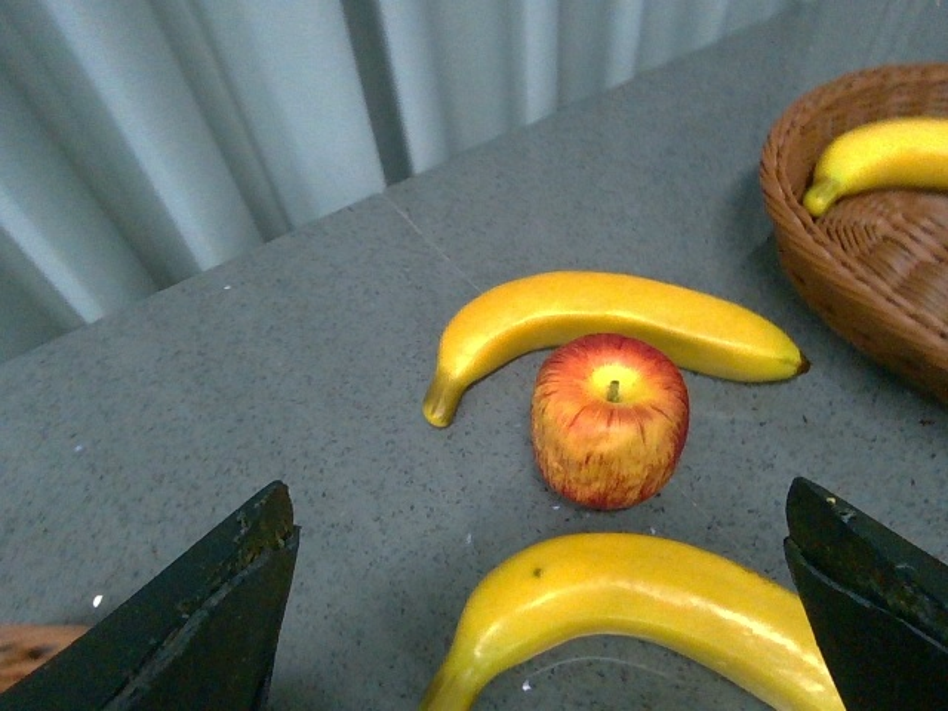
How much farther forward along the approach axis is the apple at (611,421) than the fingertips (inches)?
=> Approximately 4.3 in.
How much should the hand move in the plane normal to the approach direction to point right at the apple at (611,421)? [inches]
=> Shift 1.7 in to the right and 2.5 in down.
